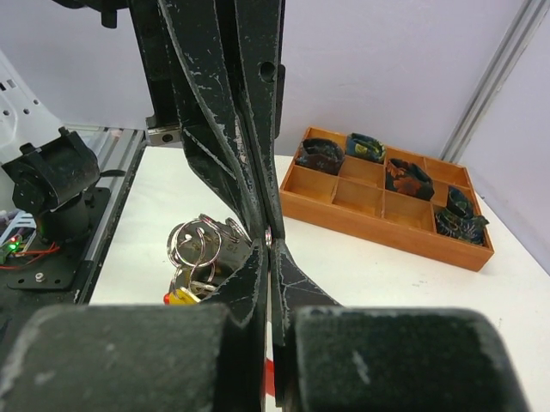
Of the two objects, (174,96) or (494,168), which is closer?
(174,96)

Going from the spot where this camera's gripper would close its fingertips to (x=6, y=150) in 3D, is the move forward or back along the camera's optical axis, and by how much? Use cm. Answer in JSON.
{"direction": "forward", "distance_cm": 19.9}

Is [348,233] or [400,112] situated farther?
[400,112]

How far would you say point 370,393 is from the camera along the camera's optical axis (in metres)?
0.029

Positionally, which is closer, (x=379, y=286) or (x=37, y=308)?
(x=37, y=308)

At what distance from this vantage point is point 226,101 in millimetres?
146

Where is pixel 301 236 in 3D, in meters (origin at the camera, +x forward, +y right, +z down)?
(0.541, 0.042, 0.047)

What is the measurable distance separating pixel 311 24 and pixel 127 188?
0.444m

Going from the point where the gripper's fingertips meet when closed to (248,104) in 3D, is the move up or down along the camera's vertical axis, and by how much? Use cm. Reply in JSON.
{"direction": "up", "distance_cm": 6.3}

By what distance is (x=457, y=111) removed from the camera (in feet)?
2.501

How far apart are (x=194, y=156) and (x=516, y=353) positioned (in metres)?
0.486

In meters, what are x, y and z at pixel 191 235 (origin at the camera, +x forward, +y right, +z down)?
(0.165, -0.041, 0.014)

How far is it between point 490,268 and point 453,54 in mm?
431

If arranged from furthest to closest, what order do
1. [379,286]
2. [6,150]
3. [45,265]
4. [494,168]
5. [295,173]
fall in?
1. [494,168]
2. [295,173]
3. [379,286]
4. [45,265]
5. [6,150]

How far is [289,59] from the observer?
25.66 inches

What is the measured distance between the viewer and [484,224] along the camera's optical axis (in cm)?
52.1

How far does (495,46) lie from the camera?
2.205 feet

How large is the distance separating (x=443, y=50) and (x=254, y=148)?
685mm

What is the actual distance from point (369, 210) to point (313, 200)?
0.438ft

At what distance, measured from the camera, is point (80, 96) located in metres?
0.660

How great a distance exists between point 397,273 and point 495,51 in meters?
0.523

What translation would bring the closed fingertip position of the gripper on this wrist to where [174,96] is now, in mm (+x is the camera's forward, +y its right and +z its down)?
(33, -53, -77)

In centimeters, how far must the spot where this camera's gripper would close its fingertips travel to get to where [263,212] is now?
1.5

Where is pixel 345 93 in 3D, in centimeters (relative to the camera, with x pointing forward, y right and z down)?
(70.9, 15.1, -24.2)

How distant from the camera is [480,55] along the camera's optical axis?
0.681 m

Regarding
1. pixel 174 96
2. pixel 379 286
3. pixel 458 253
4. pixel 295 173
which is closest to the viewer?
pixel 174 96

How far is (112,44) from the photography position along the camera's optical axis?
0.603 m
